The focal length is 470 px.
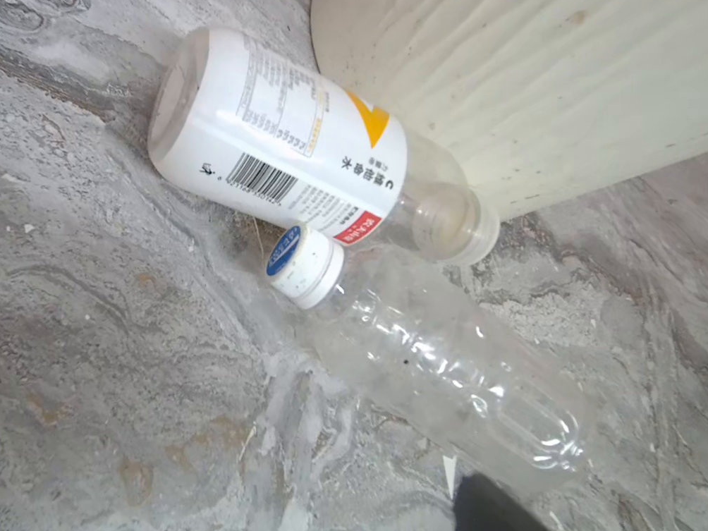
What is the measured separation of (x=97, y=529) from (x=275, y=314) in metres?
0.113

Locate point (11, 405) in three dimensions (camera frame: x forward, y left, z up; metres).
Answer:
(0.147, 0.121, -0.048)

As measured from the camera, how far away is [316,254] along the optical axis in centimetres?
20.1

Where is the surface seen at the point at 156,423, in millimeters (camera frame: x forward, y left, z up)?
(181, 79, -60)

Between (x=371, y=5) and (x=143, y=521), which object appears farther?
(x=371, y=5)

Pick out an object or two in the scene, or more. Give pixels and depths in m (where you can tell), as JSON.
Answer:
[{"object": "clear white-capped bottle", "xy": [446, 364]}, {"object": "white-labelled bottle", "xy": [280, 136], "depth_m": 0.183}]

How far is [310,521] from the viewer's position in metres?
0.215

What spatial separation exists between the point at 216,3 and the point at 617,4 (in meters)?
0.193

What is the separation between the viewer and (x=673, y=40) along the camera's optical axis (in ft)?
0.702

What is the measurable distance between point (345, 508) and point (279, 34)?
9.92 inches

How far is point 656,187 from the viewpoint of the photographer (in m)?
0.589

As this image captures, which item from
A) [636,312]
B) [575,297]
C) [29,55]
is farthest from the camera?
[636,312]

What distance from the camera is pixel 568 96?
24.2 cm

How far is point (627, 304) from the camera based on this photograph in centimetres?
46.2

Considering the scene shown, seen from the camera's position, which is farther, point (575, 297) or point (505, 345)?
point (575, 297)

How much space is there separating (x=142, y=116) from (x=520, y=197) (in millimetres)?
221

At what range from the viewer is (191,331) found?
0.201m

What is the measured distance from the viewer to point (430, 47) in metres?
0.251
